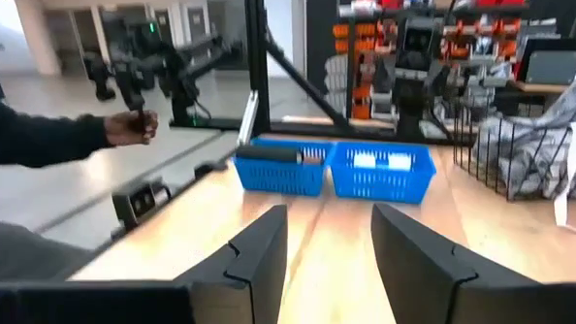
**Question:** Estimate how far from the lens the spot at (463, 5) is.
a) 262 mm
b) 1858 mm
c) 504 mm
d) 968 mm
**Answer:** b)

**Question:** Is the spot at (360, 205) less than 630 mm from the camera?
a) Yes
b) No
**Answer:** a)

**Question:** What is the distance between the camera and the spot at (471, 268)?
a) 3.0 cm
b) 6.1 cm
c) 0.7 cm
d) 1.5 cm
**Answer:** b)

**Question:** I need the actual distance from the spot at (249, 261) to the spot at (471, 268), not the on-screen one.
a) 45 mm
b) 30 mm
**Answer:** a)

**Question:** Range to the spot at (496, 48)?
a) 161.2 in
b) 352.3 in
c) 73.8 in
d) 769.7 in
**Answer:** c)

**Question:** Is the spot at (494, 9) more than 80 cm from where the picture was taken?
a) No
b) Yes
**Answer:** b)

